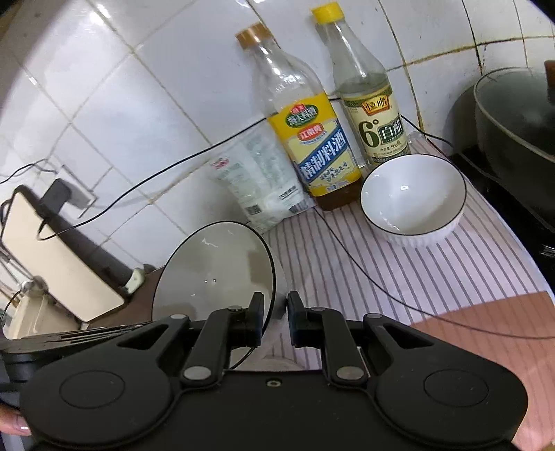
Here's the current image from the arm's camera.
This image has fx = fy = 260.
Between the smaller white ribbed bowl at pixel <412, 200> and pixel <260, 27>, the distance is 0.27 m.
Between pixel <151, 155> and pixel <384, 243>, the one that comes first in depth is pixel <384, 243>.
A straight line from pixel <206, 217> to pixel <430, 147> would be 0.39 m long.
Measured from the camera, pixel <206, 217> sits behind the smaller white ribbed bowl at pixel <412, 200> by 0.15 m.
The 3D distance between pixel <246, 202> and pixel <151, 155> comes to 0.16 m.
